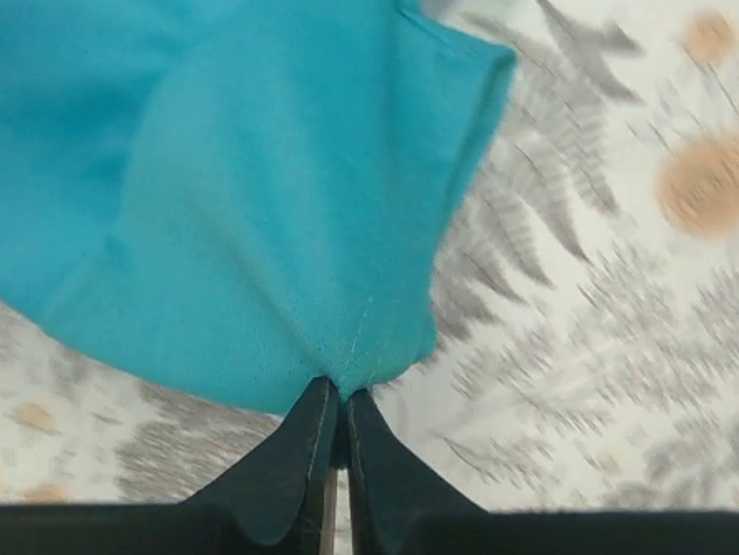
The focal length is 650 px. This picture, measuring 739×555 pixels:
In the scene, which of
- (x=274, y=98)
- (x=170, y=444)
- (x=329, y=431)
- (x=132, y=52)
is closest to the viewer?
(x=329, y=431)

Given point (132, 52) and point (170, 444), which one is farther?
point (170, 444)

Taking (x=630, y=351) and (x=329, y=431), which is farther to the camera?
(x=630, y=351)

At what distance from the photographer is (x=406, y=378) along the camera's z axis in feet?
0.920

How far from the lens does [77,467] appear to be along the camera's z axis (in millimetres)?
291

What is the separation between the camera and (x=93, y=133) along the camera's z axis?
0.839ft

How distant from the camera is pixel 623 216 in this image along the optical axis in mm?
270

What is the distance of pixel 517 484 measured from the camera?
0.927ft

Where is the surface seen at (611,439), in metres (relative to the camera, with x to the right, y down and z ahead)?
(0.104, 0.070, 0.279)

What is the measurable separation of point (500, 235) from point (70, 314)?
0.577 feet

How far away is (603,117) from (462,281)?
86mm

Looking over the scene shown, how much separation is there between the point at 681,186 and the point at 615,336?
0.215ft

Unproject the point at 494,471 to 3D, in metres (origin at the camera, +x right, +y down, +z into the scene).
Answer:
(0.054, 0.085, 0.282)

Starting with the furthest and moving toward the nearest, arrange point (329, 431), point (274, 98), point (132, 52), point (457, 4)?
point (457, 4)
point (132, 52)
point (274, 98)
point (329, 431)

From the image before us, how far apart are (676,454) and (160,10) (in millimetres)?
274

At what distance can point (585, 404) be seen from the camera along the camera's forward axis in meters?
0.278

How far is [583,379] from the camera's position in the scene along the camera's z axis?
27.7 centimetres

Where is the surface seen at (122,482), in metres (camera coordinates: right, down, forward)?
(-0.114, 0.095, 0.291)

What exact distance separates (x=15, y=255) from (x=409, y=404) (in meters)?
0.176

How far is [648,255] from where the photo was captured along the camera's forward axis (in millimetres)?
271

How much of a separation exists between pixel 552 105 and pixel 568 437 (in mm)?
139

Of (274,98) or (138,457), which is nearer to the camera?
(274,98)

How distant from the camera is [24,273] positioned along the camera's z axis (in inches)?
10.31
